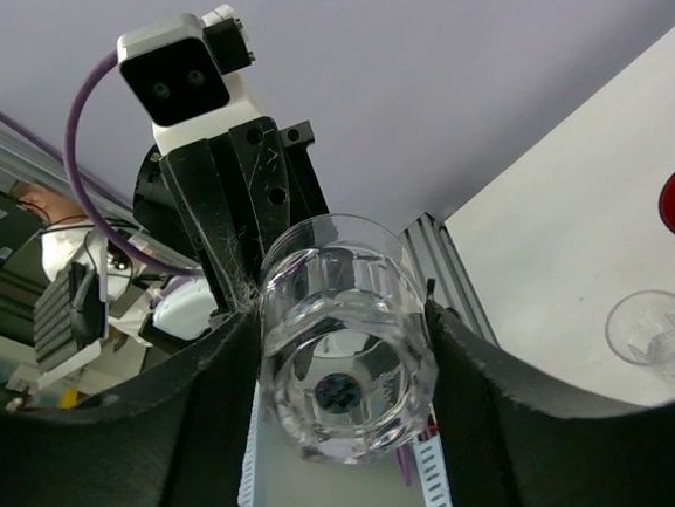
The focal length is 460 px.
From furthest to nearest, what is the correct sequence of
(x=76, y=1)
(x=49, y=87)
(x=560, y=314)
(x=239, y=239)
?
(x=49, y=87) > (x=76, y=1) > (x=560, y=314) > (x=239, y=239)

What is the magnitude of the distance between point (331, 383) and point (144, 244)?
0.664 metres

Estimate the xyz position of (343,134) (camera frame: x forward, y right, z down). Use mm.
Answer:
(673, 9, -176)

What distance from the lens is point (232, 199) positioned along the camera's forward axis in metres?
0.212

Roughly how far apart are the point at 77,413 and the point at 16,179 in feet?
2.496

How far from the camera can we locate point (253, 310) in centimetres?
13.9

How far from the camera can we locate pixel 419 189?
0.743 meters

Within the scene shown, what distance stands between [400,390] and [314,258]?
0.047m

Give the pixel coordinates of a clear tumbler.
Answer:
(345,355)

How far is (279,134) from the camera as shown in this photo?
0.214 metres

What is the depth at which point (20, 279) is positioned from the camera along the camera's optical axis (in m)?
3.275

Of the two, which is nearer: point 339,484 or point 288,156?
point 288,156

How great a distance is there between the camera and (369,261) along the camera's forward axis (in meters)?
0.138

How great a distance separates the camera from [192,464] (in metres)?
0.085

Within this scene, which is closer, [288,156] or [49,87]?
[288,156]

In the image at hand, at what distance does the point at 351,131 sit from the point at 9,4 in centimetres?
44.0

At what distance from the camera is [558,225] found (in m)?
0.544

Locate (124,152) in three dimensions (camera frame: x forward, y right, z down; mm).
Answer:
(668, -310, -147)
